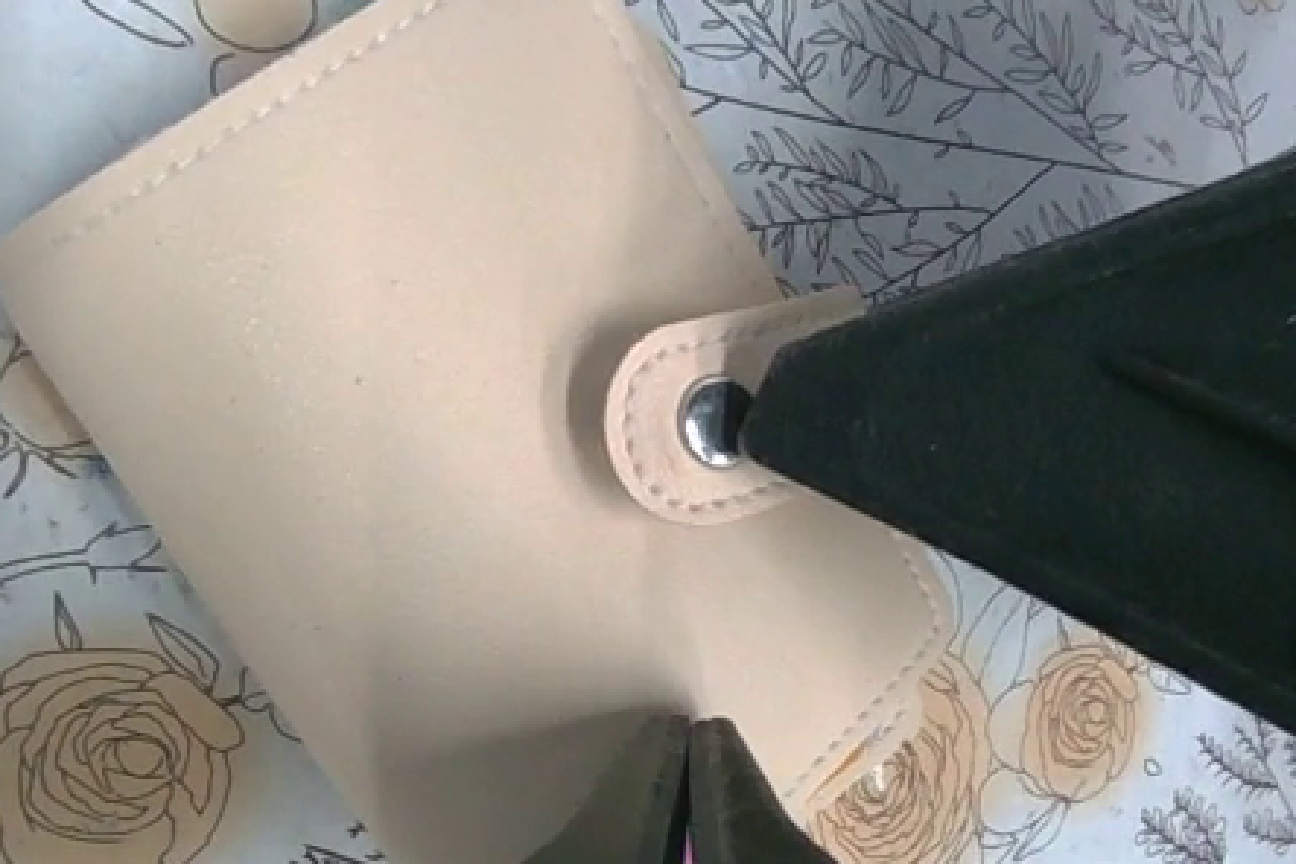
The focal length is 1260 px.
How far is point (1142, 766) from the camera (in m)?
0.21
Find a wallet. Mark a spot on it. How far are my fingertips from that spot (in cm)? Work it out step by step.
Where the fingertips would meet: at (685, 743), depth ≈ 14.9 cm
Wallet: at (383, 307), depth ≈ 12.6 cm
Ahead = object depth − fingertip depth = 12.6 − 14.9 = -2.3 cm
Right of the fingertips ≈ -3.0 cm
Down from the fingertips ≈ -4.7 cm
Distance = √(ahead² + right² + down²) = √((-2.3)² + (-3.0)² + (-4.7)²) = 6.0 cm
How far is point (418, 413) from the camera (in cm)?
12.9
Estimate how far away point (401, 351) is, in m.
0.13
